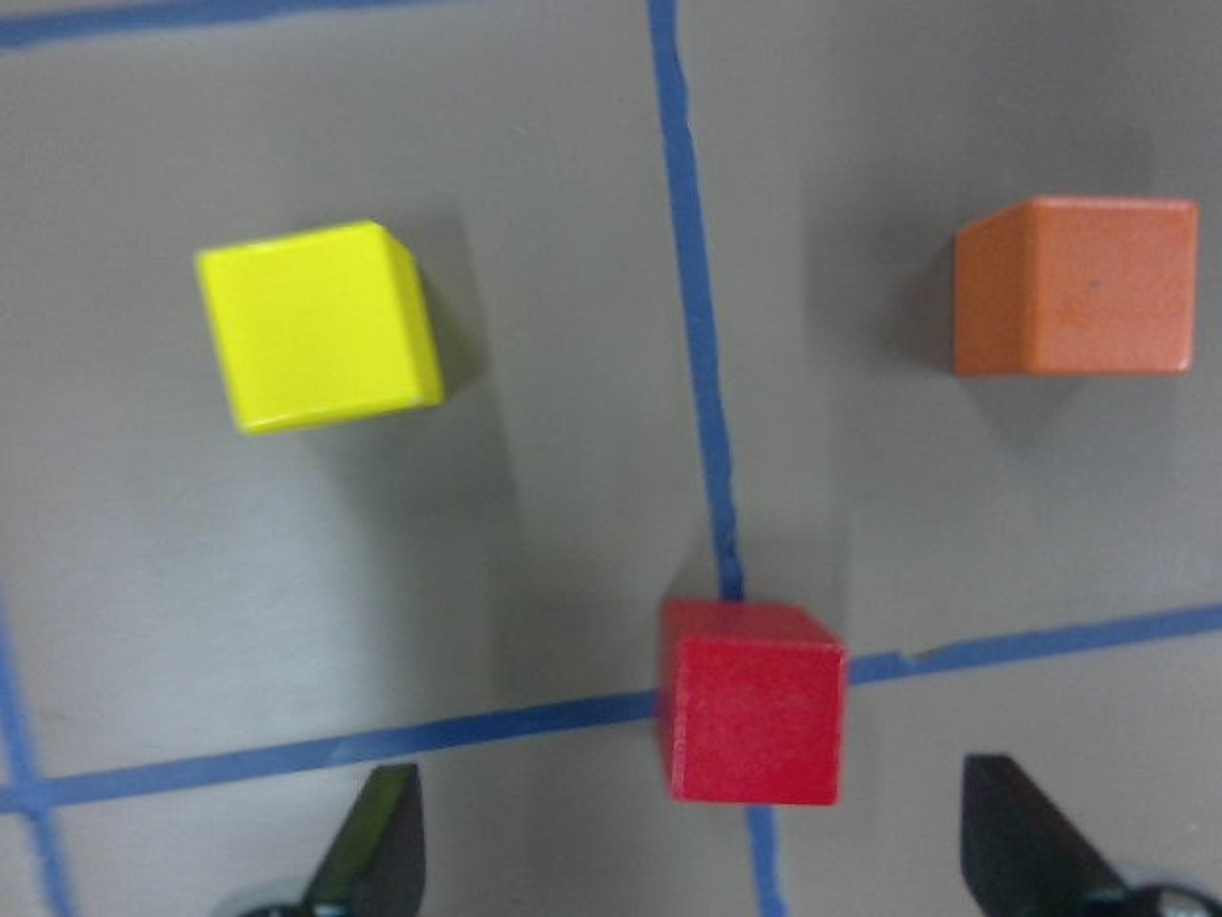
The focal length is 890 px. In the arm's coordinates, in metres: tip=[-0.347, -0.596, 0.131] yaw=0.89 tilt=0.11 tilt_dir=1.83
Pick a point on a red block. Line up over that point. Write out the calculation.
Red block: pixel (753, 673)
Where the gripper would land: (630, 623)
Offset right in the picture ≈ 0.032 m
Offset up in the picture ≈ -0.006 m
Picture right, in the arm's axes = (cos(yaw), sin(yaw)) = (cos(0.89), sin(0.89)) = (0.629, 0.777)
Picture up, in the arm's axes = (-sin(yaw), cos(yaw)) = (-0.777, 0.629)
Move = offset right × picture right + offset up × picture up = 0.032 × (0.629, 0.777) + (-0.006) × (-0.777, 0.629) = (0.025, 0.021) m
Target = tip + move = (-0.347, -0.596) + (0.025, 0.021) = (-0.322, -0.575) m
Distance to move = √(0.025² + 0.021²) = 0.033 m
Lined up to begin with (within 0.02 m)? 0.033 ≥ 0.02, so no
